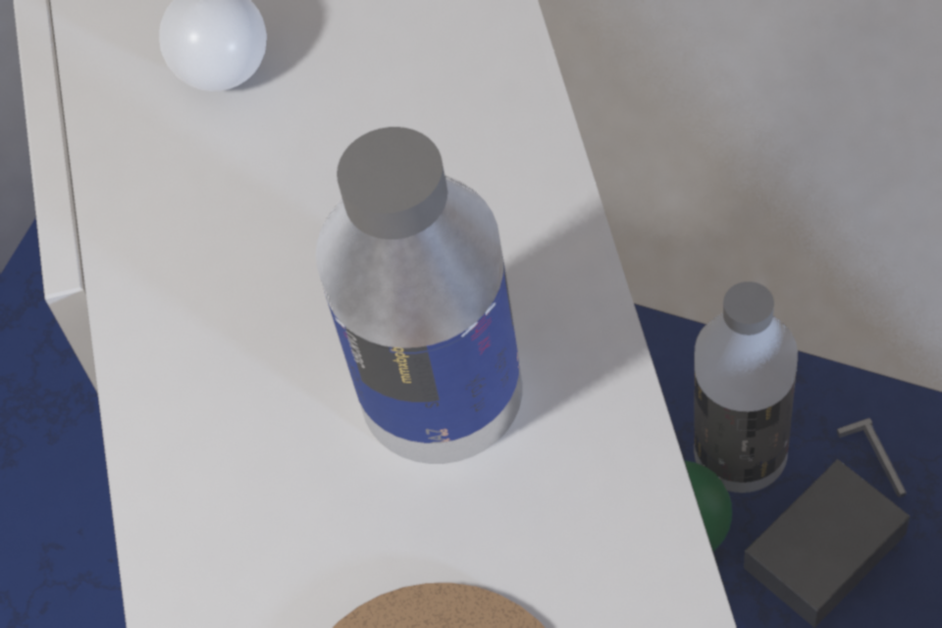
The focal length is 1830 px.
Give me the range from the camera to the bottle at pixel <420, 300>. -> 52.8 cm
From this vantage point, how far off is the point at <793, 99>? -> 241.0 cm
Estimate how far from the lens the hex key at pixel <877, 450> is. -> 123.7 cm
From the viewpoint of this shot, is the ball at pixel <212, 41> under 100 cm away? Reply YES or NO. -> YES
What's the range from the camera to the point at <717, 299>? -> 226.1 cm
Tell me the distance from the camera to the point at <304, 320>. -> 64.1 cm
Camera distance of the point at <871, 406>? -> 126.1 cm
